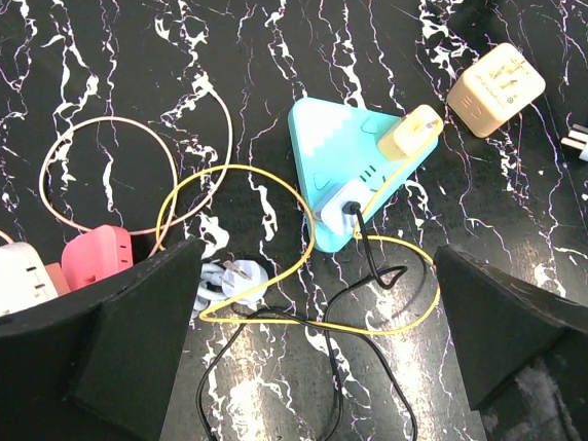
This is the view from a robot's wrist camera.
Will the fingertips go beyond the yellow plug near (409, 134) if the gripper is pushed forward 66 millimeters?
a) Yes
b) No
b)
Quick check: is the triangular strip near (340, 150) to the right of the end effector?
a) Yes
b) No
a)
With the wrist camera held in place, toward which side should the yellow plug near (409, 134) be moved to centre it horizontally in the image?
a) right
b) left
b)
